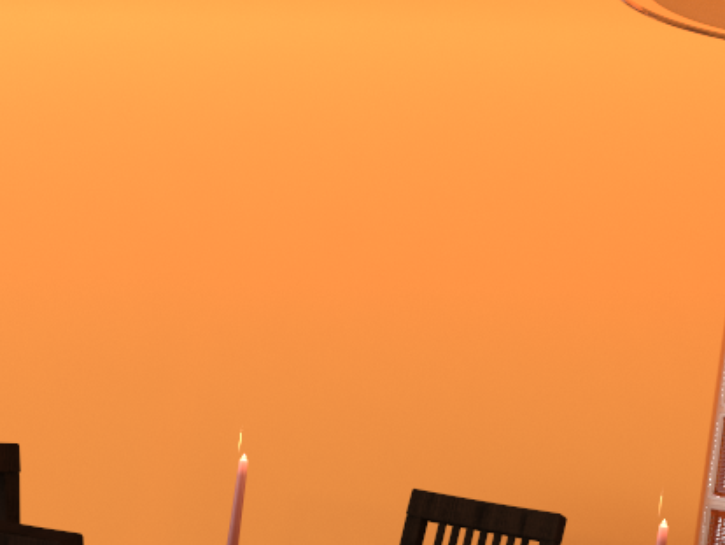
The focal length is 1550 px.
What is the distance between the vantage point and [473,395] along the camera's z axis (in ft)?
10.3

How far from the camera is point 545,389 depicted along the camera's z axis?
3.05 m

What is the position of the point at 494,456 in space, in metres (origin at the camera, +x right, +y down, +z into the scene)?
(0.26, 0.37, 3.09)

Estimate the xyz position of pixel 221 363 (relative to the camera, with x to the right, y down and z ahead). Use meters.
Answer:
(-0.31, 0.20, 3.46)

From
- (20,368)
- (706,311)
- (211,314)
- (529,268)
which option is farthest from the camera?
(20,368)

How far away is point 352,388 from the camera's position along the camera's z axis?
3.28m

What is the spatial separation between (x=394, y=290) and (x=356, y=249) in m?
0.13

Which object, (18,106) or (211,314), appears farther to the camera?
(18,106)

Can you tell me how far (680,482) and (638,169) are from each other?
614 millimetres

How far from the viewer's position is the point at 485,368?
3127 millimetres

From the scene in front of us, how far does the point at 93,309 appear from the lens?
3.66 m

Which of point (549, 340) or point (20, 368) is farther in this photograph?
point (20, 368)

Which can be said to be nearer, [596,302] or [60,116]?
[596,302]

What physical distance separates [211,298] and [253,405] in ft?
0.86

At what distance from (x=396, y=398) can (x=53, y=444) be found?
36.0 inches

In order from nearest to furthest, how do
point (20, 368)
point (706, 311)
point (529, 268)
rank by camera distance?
point (706, 311) → point (529, 268) → point (20, 368)

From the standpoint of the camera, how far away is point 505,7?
3205 millimetres

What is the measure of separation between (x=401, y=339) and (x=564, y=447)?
1.42 feet

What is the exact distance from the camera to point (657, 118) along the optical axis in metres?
3.00

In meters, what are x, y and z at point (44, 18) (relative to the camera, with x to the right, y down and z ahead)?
(-0.74, -0.59, 3.83)

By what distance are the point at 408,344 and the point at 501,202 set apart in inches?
13.8

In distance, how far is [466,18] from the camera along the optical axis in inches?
128

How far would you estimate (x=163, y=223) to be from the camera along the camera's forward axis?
3.58 metres
